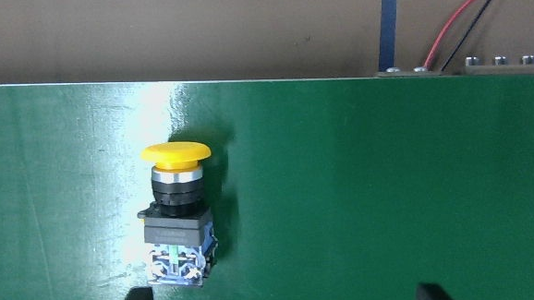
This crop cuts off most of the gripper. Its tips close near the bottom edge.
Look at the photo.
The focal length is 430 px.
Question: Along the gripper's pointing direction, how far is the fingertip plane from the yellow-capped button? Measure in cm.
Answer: about 8.6 centimetres

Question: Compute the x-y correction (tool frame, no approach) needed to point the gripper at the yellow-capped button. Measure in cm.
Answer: 5.5 centimetres to the left / 3.9 centimetres up

